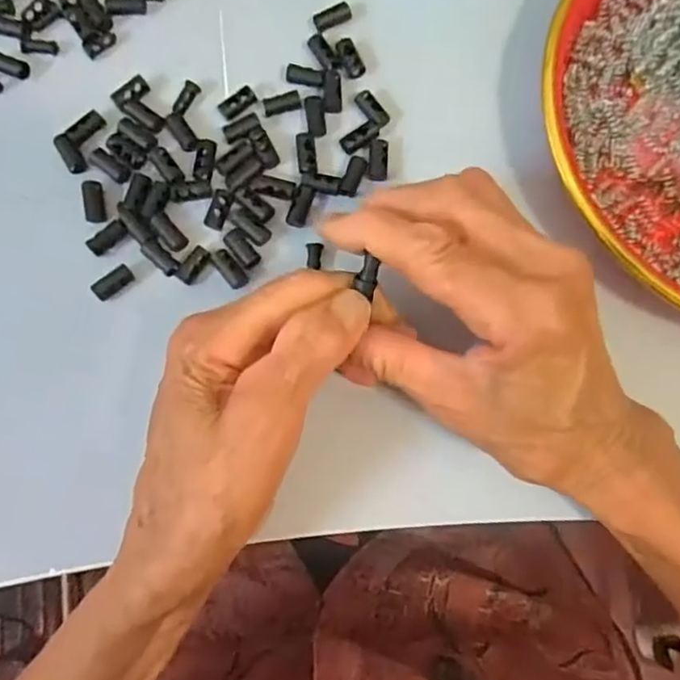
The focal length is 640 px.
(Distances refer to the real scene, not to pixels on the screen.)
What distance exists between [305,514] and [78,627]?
0.094m

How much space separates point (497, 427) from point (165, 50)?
0.796ft

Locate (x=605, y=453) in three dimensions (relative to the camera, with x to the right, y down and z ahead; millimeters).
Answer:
(93, 39, 219)

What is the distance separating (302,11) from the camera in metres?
0.316

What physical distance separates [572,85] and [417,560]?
301 mm

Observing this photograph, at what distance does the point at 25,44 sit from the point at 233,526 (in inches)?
10.00

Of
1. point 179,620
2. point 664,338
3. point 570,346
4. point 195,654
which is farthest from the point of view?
point 195,654

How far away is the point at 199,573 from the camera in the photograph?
0.708 ft

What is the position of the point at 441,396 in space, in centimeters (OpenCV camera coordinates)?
(3.6, 2.0, 22.4)

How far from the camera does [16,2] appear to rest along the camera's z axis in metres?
0.313

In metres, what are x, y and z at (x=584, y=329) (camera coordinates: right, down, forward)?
(0.081, -0.003, 0.207)

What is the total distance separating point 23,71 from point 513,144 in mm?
238

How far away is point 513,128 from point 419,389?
15.0 centimetres

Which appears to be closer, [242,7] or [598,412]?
[598,412]

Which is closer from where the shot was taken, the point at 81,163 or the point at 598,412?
the point at 598,412

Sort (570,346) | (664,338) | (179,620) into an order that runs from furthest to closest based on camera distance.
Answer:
(664,338), (179,620), (570,346)

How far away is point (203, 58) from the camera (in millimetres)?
312

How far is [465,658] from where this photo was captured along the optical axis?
0.369 m

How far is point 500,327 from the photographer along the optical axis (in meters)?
0.204

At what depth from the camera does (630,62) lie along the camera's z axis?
0.289 m

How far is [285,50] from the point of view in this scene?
31.3 cm

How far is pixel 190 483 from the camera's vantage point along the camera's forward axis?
207mm

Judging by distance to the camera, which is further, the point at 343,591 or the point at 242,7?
the point at 343,591
